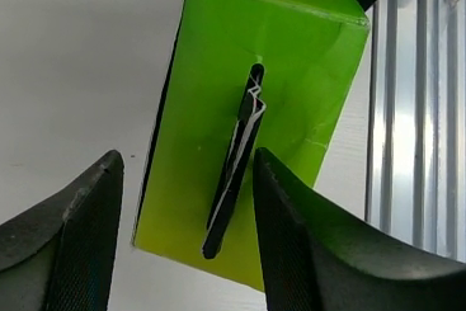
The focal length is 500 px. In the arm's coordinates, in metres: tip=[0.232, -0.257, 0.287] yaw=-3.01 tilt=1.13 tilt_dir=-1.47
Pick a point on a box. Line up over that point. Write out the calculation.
Box: pixel (287, 20)
Where the gripper would land: (182, 163)
Offset right in the image ≈ 0.028 m
Offset up in the image ≈ 0.037 m
Image right, in the arm's axes = (cos(yaw), sin(yaw)) = (cos(-3.01), sin(-3.01)) = (-0.991, -0.131)
Image up, in the arm's axes = (-sin(yaw), cos(yaw)) = (0.131, -0.991)
Move = offset right × image right + offset up × image up = 0.028 × (-0.991, -0.131) + 0.037 × (0.131, -0.991) = (-0.023, -0.040) m
New position = tip + move = (0.232, -0.257) + (-0.023, -0.040) = (0.209, -0.297) m
Length of the move = √((-0.023)² + (-0.040)²) = 0.046 m
Lined up already (within 0.02 m)? 0.046 ≥ 0.02, so no
